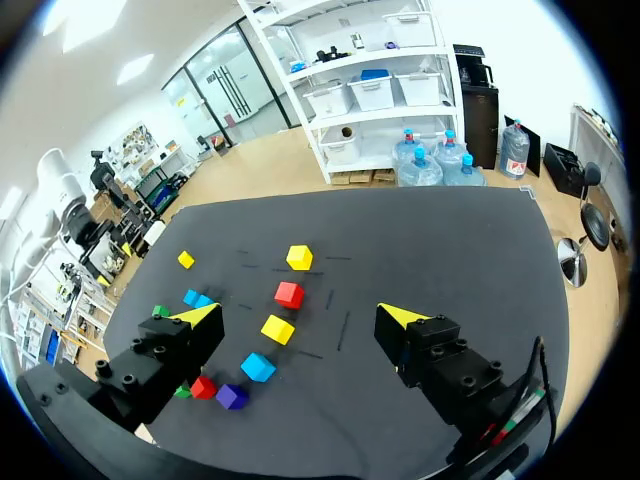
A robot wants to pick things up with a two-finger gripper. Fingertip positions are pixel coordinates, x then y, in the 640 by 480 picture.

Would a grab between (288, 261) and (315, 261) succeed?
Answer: Yes

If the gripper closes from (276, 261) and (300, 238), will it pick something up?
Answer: No

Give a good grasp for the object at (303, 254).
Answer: [[287, 271], [312, 247]]

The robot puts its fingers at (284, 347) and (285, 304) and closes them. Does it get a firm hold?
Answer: No

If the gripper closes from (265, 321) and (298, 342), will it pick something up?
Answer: Yes

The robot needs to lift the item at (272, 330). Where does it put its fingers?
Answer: [[263, 322], [294, 350]]

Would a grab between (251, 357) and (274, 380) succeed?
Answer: Yes

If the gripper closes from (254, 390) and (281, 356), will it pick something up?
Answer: Yes

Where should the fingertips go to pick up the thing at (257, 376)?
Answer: [[247, 382], [281, 357]]

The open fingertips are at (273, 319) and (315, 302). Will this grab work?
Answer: No

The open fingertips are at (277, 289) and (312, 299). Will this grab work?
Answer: Yes

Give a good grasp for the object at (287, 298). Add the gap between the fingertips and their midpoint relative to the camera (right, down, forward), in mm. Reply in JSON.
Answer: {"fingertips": [[272, 304], [313, 291]], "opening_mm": 72, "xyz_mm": [-21, 103, 317]}

